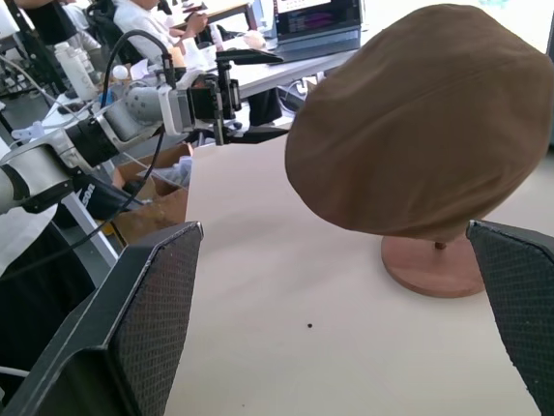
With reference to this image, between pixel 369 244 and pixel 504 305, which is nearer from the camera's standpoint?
pixel 504 305

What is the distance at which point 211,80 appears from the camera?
428mm

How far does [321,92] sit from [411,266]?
21.9 cm

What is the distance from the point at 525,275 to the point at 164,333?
0.075 metres

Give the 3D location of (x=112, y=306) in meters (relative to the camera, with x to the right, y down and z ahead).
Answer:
(-0.027, 0.016, 0.063)

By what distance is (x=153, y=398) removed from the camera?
0.226 feet

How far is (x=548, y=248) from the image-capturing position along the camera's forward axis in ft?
0.245

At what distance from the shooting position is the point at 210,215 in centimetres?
62.1

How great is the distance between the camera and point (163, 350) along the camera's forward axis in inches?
2.91

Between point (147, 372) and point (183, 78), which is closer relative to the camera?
point (147, 372)

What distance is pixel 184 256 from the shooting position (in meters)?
0.088

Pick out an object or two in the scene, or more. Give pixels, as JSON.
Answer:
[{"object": "cap", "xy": [430, 124]}]

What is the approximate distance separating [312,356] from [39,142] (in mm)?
395

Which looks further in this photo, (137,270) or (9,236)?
(9,236)

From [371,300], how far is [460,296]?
0.295ft

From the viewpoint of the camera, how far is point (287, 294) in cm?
44.4

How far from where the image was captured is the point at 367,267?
0.448 metres

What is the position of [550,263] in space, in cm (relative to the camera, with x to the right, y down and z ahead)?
(5.2, 1.1, 7.2)
